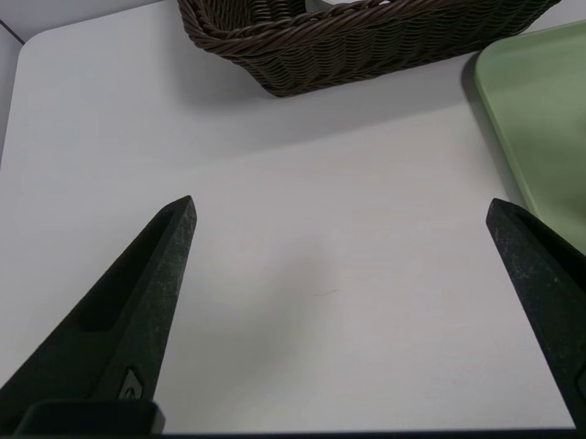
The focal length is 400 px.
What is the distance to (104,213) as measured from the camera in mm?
336

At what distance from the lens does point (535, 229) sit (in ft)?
0.331

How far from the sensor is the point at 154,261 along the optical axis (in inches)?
3.59

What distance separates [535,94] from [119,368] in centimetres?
34.2

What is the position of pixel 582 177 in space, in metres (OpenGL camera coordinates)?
(0.207, 0.030, -0.268)

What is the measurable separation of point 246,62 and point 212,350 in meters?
0.205

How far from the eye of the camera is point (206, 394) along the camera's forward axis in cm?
26.5

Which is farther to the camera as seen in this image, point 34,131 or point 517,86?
point 34,131

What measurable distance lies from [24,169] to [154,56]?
0.162 meters

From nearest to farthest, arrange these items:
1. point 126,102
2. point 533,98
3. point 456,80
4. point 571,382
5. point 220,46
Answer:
1. point 571,382
2. point 220,46
3. point 533,98
4. point 456,80
5. point 126,102

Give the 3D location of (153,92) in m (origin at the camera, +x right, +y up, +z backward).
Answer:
(-0.131, 0.120, -0.378)

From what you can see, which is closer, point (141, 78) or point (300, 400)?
point (300, 400)

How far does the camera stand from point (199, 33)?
0.251m

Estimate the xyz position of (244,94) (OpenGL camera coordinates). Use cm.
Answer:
(-4.3, 11.3, -35.7)

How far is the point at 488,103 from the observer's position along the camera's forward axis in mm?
291

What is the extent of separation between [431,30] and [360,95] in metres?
0.075

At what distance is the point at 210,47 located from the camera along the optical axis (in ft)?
0.818

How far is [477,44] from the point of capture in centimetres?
31.8

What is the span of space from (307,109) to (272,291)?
0.158m

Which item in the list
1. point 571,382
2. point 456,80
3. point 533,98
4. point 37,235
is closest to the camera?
point 571,382

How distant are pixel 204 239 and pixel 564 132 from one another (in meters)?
0.285

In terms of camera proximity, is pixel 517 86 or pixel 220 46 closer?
pixel 220 46

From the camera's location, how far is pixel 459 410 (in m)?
0.231
